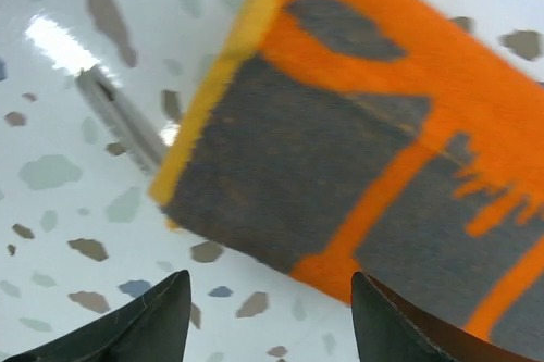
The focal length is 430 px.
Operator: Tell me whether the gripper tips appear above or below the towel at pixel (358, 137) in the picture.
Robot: In the picture, the gripper tips are below the towel at pixel (358, 137).
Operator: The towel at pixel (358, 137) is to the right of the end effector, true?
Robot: Yep
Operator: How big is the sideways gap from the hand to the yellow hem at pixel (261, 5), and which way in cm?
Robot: About 0.3 cm to the left, I think.
